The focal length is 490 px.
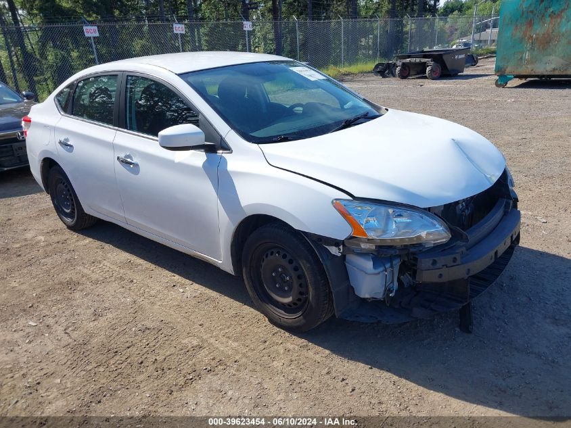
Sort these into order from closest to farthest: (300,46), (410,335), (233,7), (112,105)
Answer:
1. (410,335)
2. (112,105)
3. (300,46)
4. (233,7)

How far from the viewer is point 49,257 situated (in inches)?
190

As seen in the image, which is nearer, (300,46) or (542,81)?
(542,81)

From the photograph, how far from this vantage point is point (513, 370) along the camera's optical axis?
2.91 metres

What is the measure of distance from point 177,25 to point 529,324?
16387 mm

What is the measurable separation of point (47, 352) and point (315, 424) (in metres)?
1.95

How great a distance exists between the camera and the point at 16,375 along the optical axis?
3.16m

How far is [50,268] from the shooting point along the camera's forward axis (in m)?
4.60

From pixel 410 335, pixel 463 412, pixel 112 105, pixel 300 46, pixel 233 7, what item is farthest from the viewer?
pixel 233 7

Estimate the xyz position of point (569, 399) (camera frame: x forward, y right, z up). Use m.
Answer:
(2.66, 1.54, -1.01)

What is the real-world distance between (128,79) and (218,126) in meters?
1.23

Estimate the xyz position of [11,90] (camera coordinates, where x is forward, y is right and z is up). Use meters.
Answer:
(8.91, -4.97, 2.23)

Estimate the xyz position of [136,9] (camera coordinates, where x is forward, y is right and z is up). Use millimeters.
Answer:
(33883, -10282, 14083)

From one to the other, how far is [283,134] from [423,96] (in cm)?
1179

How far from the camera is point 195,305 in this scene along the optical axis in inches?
151

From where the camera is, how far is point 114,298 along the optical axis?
400 cm

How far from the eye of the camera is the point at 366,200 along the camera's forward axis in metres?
2.83

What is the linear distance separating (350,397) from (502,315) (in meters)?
1.36

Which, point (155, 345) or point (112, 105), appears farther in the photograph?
point (112, 105)

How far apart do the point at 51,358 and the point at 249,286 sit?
1414 mm

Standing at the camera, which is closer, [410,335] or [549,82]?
[410,335]

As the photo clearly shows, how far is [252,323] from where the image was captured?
3553 mm

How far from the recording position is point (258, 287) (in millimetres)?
3457
